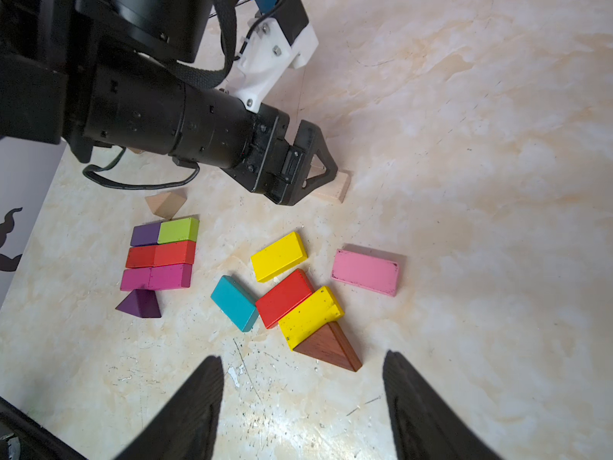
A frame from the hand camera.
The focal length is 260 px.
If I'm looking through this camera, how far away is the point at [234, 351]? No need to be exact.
around 30 cm
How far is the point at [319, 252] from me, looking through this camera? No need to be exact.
around 29 cm
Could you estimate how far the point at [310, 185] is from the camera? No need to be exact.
around 26 cm
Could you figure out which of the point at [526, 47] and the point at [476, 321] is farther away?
the point at [526, 47]
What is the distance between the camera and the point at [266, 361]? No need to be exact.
around 28 cm
